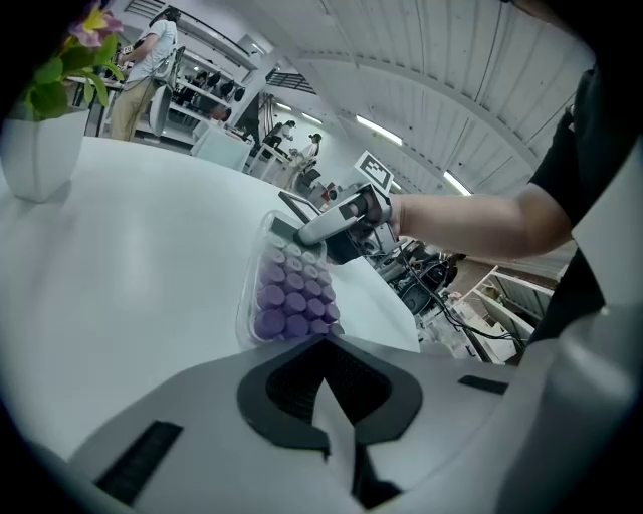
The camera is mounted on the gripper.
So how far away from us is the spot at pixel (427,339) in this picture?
170.5 centimetres.

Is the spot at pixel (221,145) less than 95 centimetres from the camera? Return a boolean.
False

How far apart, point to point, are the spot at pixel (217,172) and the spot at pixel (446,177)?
335.3 centimetres.

